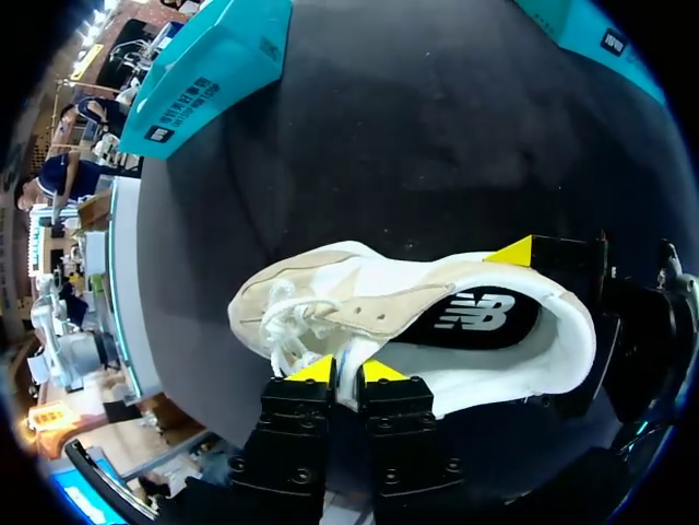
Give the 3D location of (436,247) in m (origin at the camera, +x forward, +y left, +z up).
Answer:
(0.189, -0.076, 0.017)

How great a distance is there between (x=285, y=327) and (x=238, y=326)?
0.089 metres

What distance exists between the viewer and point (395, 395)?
0.249 ft

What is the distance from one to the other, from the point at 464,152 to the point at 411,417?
0.205m

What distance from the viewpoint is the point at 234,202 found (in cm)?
27.5

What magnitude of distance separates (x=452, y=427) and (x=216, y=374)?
369 mm

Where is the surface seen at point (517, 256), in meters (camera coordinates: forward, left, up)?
(0.120, -0.109, 0.007)

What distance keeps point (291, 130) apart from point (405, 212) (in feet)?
0.557

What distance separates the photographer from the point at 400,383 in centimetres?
8.4

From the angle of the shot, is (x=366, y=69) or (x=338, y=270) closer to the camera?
(x=338, y=270)

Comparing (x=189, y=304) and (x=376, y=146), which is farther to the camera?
(x=189, y=304)

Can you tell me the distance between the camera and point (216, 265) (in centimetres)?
29.6

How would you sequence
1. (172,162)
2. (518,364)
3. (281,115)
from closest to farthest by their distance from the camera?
(518,364) < (281,115) < (172,162)

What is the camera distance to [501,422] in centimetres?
16.4

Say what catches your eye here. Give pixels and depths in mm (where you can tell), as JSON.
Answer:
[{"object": "laces", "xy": [287, 323]}, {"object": "insole", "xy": [475, 316], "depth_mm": 145}]

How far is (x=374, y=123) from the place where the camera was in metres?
0.199

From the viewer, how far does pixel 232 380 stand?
0.308m

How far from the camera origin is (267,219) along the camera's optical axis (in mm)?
254
